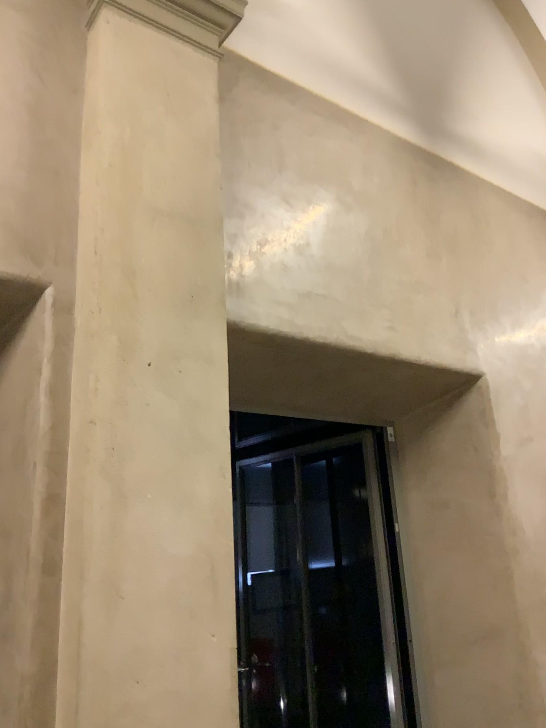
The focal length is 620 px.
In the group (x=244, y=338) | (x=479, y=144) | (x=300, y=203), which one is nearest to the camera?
(x=244, y=338)

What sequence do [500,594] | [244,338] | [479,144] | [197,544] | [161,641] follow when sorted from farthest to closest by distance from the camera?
[479,144]
[500,594]
[244,338]
[197,544]
[161,641]

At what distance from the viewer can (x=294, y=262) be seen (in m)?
3.04

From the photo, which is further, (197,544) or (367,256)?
(367,256)

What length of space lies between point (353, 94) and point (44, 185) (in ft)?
7.07

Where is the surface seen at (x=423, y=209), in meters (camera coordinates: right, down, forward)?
(0.93, -0.96, 3.85)

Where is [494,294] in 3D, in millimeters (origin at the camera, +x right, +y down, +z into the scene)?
(1442, -453, 4056)

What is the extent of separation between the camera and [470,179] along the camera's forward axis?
14.1 ft

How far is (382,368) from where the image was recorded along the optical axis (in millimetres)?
3327

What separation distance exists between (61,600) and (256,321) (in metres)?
1.39

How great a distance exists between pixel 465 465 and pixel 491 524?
14.1 inches

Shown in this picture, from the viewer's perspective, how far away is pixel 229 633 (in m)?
2.10

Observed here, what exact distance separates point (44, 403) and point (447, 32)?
4323 mm

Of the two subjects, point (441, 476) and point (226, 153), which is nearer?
point (226, 153)

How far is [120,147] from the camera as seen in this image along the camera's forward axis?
2360 millimetres

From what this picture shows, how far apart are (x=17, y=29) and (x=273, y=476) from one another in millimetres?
3276

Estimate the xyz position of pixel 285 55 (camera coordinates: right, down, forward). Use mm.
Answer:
(70, -1705, 3428)

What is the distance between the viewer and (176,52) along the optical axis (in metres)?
2.66

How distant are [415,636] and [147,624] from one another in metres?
2.23

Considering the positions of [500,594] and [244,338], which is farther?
[500,594]

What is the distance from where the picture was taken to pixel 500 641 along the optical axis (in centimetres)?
336

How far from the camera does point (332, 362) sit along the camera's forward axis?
3.15 meters

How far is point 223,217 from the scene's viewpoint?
2.83 meters
